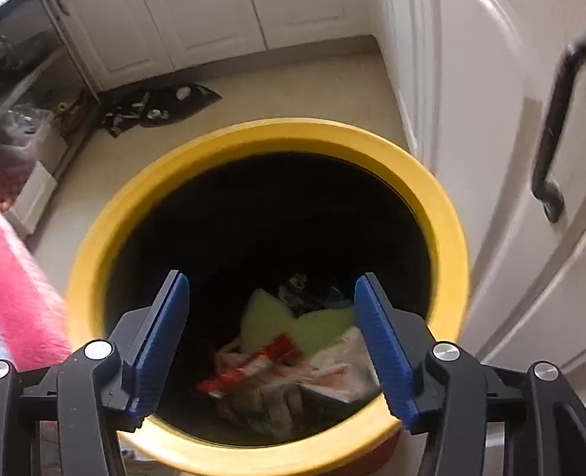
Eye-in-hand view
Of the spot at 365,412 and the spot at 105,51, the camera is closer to the spot at 365,412.
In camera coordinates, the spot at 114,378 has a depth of 0.07 meters.
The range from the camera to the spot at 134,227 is 0.28 meters.
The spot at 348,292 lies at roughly 0.38 meters from the camera.
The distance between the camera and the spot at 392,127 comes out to 1.02 meters.
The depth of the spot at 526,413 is 0.06 meters.
